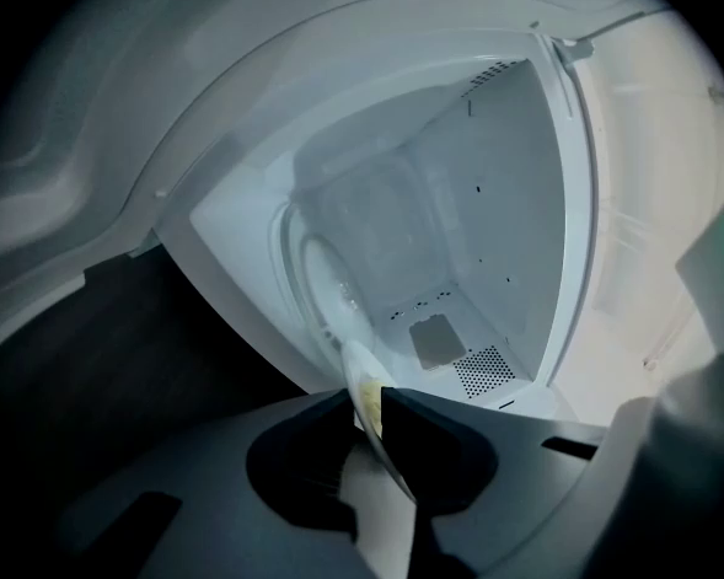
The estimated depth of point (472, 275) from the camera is 27.5 centimeters.
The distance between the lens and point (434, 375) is 23.6 centimeters.
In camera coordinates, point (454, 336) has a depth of 27.0 centimeters.
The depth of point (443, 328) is 29.3 centimeters.
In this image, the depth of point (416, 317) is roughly 34.6 centimeters.
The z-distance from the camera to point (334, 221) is 30.1 centimeters.
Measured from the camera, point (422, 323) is 32.6 centimeters away.
